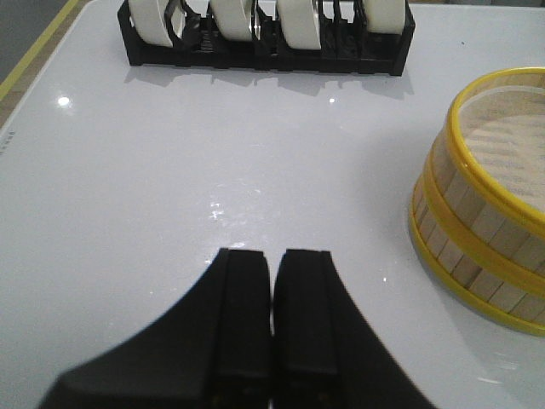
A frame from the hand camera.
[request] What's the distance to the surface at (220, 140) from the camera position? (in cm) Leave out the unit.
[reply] 51.8
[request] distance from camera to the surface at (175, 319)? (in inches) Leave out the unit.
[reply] 3.2
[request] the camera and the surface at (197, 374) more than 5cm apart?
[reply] Yes.
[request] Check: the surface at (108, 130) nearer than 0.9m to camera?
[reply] Yes.
